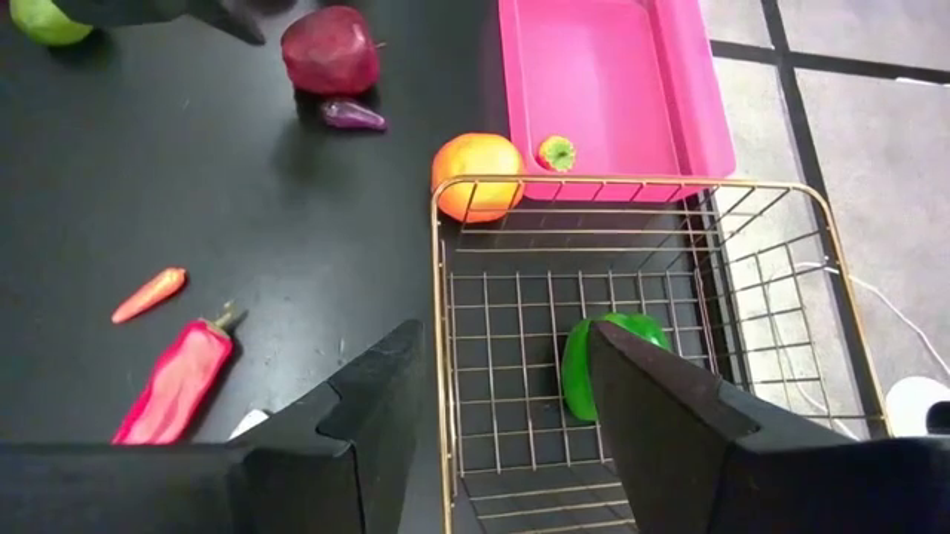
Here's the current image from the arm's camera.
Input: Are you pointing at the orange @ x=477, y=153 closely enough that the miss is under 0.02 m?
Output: Yes
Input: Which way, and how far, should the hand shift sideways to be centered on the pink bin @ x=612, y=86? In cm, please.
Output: 13 cm to the right
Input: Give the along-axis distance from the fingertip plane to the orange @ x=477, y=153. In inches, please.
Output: ~11 in
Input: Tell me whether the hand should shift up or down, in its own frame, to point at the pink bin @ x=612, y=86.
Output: Up
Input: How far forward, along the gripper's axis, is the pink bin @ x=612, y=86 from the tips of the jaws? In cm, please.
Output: ~43 cm
